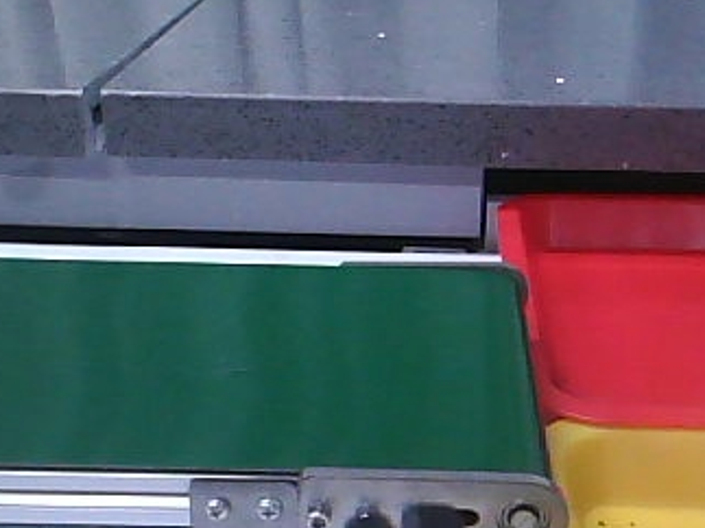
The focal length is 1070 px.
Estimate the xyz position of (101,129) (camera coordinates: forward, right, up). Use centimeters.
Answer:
(63.3, -14.5, 7.7)

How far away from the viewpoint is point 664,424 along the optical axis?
41.0cm

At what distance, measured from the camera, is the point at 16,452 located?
0.336 metres

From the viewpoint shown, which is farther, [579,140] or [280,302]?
[579,140]

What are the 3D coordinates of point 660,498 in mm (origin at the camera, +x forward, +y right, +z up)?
(411, 120, -91)

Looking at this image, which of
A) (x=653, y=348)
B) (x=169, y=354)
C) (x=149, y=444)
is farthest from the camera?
(x=653, y=348)

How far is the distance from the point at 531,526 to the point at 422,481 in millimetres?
37

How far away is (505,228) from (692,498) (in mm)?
226

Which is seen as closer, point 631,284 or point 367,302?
point 367,302

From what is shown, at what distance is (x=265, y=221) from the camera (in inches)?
25.86

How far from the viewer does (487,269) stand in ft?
1.499

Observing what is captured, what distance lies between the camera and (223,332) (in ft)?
1.336

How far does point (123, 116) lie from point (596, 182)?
27.6cm

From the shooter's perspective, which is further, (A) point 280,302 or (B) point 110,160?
(B) point 110,160

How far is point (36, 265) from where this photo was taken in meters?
0.463

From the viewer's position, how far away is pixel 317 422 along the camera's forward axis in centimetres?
35.0

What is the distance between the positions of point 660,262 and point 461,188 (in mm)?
124

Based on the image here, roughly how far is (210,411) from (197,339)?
50 millimetres

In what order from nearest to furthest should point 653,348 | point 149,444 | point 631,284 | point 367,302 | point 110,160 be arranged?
point 149,444, point 367,302, point 653,348, point 631,284, point 110,160

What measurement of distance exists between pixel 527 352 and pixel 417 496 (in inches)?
3.66

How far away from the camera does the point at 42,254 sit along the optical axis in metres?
0.649

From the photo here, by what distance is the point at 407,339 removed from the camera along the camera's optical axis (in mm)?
402

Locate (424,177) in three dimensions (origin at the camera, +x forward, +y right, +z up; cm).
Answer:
(63.3, 4.3, 5.1)
